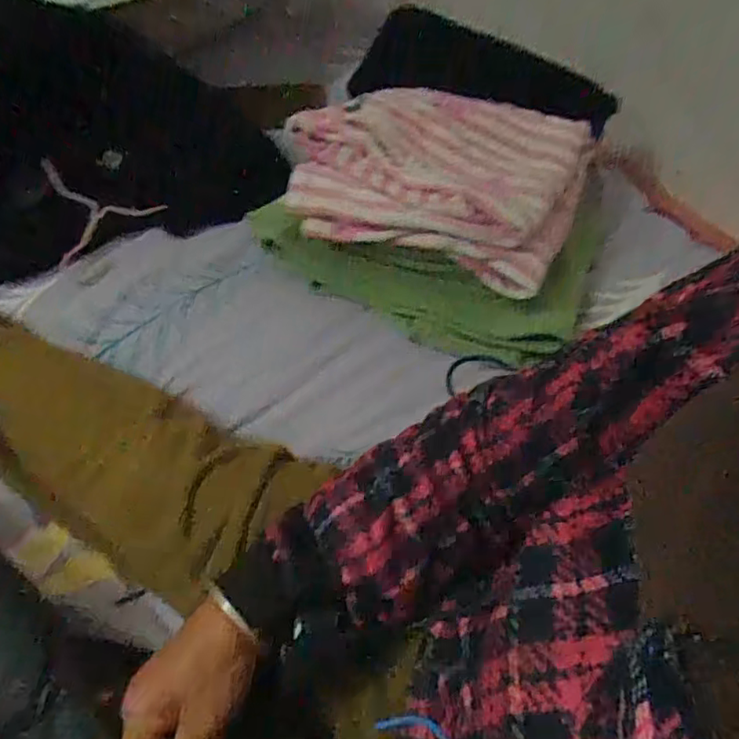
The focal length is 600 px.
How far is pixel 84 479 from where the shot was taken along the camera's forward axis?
0.536 metres

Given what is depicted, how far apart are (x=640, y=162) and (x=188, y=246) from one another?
67.4 centimetres

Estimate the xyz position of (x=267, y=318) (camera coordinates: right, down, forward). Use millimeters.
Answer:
(-115, -57, 682)

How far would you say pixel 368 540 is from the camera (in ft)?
1.262

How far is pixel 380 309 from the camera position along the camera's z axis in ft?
2.212

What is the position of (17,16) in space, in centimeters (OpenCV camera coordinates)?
(-45.0, -45.2, 77.4)

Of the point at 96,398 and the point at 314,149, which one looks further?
the point at 314,149

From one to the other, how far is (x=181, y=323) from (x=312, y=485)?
27.2 cm

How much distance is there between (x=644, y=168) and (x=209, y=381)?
28.77 inches

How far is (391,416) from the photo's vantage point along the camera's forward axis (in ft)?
2.004

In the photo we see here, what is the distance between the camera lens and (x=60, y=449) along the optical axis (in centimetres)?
54.5

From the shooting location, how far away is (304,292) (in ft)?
2.273

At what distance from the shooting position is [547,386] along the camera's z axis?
1.131ft

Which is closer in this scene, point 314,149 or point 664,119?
point 314,149

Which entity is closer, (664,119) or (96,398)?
(96,398)

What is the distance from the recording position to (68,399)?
57.7 cm

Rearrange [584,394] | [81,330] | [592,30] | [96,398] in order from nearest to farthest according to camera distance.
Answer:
[584,394], [96,398], [81,330], [592,30]

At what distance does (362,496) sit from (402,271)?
32.6 cm

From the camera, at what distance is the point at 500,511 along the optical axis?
1.305 feet

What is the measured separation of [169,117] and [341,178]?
0.346 metres

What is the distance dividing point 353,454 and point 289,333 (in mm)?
162

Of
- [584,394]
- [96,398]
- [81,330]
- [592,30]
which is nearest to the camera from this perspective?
[584,394]

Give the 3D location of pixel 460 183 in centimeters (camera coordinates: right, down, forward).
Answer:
(9.5, -19.3, 62.7)
